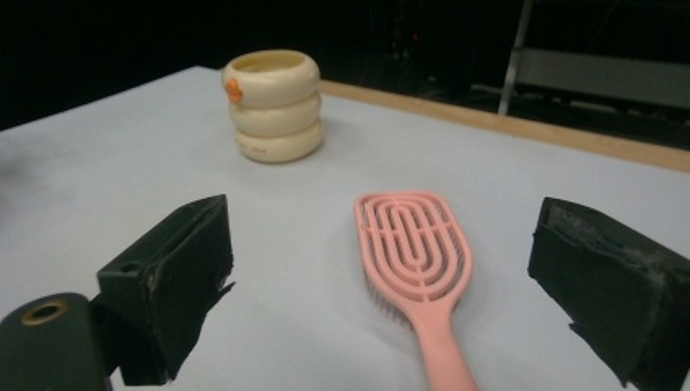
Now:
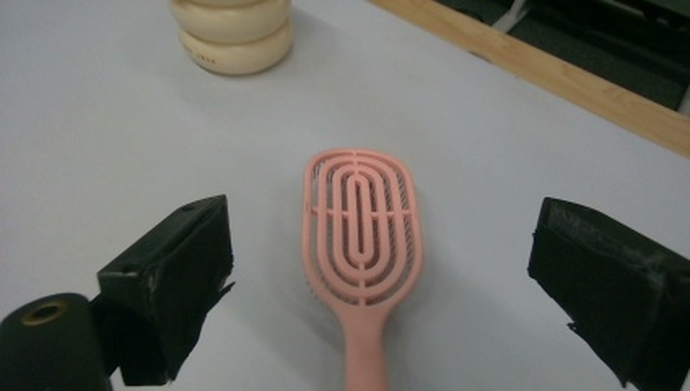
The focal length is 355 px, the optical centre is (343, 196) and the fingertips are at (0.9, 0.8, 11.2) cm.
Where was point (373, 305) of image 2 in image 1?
[436, 300]
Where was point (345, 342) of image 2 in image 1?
[418, 334]
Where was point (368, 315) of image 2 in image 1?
[434, 308]
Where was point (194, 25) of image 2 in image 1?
[249, 124]
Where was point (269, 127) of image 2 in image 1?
[314, 193]
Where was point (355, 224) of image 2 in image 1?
[405, 238]
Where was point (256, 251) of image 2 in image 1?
[318, 282]
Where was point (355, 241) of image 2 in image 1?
[408, 251]
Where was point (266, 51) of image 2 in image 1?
[304, 140]
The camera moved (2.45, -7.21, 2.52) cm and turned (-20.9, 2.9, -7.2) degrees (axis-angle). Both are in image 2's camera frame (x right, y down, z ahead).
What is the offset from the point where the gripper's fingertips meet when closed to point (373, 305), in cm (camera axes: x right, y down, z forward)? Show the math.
Same point in image 1: (436, 300)
Lens distortion: small
With the camera's turn undone = (436, 300) rotated by (20.9, -2.9, 7.2) degrees = (408, 177)
Parallax in y = 177 − 305 = -128 px
Pixels from centre = 177 − 196 = -19 px
Depth = (focal length × move down − pixels from centre × move ahead) ÷ parallax = (355 × (-7.21) − (-19) × 2.52) ÷ (-128) = (-2559.55 − (-47.88)) ÷ (-128) = -2511.67 ÷ (-128) = 19.6 cm
Right of the camera = (x − centre x) × depth ÷ focal length = (373 − 343) × 19.6 ÷ 355 = 1.7 cm
Down from the camera = (y − centre y) × depth ÷ focal length = (305 − 196) × 19.6 ÷ 355 = 6.0 cm
From the fingertips = (right, down, depth) − fingertips = (1.7, 6.0, 19.6) − (0.9, 0.8, 11.2) = (0.8, 5.2, 8.4) cm
Would the fingertips close on that exact spot? no
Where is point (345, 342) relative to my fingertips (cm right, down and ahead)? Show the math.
Same point in image 1: (418, 334)
Lens distortion: small
With the camera's turn undone = (418, 334) rotated by (20.9, -2.9, 7.2) degrees = (386, 204)
Parallax in y = 204 − 342 = -138 px
Pixels from centre = 204 − 196 = 8 px
Depth = (focal length × move down − pixels from centre × move ahead) ÷ parallax = (355 × (-7.21) − 8 × 2.52) ÷ (-138) = (-2559.55 − 20.16) ÷ (-138) = -2579.71 ÷ (-138) = 18.7 cm
Right of the camera = (x − centre x) × depth ÷ focal length = (345 − 343) × 18.7 ÷ 355 = 0.1 cm
Down from the camera = (y − centre y) × depth ÷ focal length = (342 − 196) × 18.7 ÷ 355 = 7.7 cm
From the fingertips = (right, down, depth) − fingertips = (0.1, 7.7, 18.7) − (0.9, 0.8, 11.2) = (-0.8, 6.9, 7.5) cm
Would the fingertips close on that exact spot? no
